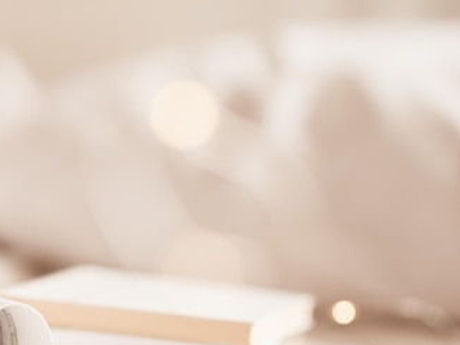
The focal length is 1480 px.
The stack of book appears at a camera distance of 80 cm.
